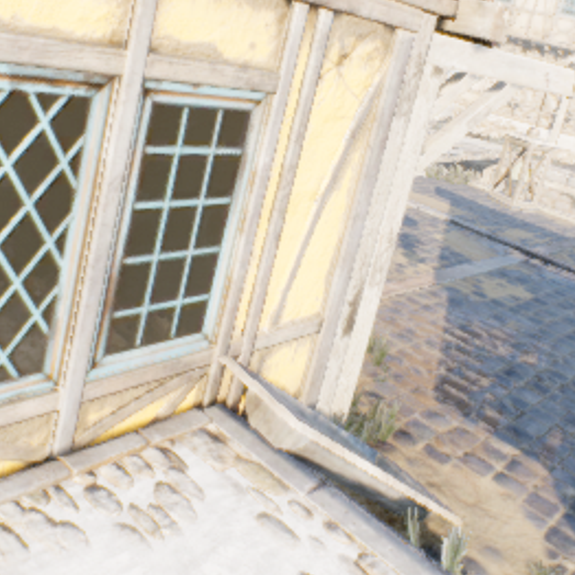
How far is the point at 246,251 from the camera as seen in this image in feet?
11.7

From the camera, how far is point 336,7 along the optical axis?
326 cm

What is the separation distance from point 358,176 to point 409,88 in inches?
25.0

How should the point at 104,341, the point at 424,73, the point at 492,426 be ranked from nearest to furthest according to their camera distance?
the point at 104,341 → the point at 424,73 → the point at 492,426

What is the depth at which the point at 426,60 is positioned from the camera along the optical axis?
4092mm

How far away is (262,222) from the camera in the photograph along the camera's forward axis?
3.63m

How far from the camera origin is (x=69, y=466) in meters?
3.16

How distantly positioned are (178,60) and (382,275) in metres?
2.39

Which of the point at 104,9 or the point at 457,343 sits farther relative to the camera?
the point at 457,343

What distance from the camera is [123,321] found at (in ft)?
10.6

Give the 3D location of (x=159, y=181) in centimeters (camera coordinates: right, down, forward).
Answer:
(-55, -48, 300)

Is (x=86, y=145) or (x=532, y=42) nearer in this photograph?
(x=86, y=145)

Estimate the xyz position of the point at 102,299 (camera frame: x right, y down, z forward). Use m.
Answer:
(-0.78, 0.02, 3.07)

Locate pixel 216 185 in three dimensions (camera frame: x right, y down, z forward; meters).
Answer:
(-0.33, -0.50, 3.27)

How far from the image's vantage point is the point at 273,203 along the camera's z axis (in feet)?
11.9

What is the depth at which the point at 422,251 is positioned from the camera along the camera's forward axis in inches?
400

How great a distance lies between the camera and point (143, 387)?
11.5 ft

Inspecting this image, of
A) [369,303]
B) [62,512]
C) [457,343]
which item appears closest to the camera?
[62,512]

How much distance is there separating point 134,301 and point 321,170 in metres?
1.26

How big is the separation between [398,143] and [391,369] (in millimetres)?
2718

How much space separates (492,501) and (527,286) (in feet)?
17.5

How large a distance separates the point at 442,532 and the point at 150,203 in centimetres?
287

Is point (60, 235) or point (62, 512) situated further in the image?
point (62, 512)
